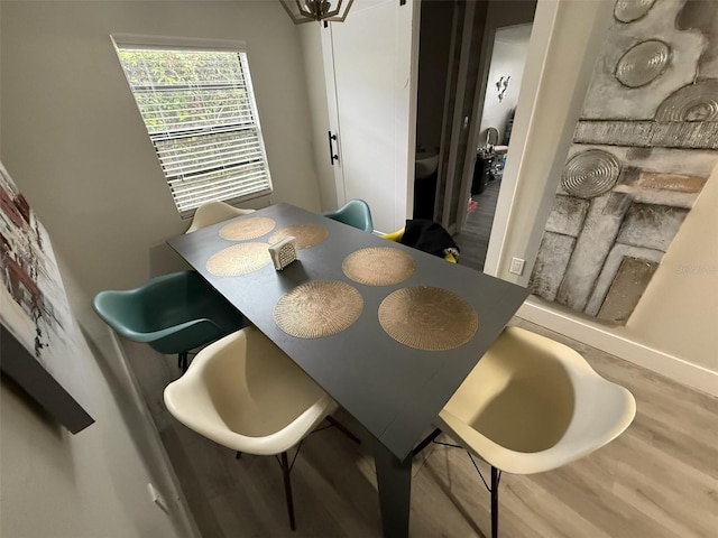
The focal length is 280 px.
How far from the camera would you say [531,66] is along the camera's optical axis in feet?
4.97

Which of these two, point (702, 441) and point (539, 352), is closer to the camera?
point (539, 352)

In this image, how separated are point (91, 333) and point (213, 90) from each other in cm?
199

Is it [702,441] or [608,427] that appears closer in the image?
[608,427]

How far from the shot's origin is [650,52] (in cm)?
119

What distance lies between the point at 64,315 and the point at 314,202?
2603mm

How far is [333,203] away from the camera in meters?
3.21

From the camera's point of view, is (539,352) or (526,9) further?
(526,9)

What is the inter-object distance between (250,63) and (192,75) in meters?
0.47

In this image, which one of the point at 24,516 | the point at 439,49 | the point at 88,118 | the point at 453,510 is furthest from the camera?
the point at 439,49

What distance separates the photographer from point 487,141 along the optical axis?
5.29m

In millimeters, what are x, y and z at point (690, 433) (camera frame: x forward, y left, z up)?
(1364, -1612, -799)

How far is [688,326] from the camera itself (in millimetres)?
1491

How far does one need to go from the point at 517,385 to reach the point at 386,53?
2301 millimetres

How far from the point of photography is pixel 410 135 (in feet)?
7.27

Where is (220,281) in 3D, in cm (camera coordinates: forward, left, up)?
(129, 63, -6)

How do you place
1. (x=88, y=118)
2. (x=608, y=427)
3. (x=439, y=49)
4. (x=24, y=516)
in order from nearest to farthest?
(x=24, y=516), (x=608, y=427), (x=88, y=118), (x=439, y=49)

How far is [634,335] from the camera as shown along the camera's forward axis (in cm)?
167

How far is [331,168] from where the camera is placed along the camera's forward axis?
3.01m

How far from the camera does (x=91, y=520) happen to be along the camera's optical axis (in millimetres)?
483

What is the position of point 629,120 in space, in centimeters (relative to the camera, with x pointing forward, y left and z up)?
(131, -126, 69)

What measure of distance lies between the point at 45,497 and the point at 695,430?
235 cm

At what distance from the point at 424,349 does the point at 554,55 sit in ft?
5.54
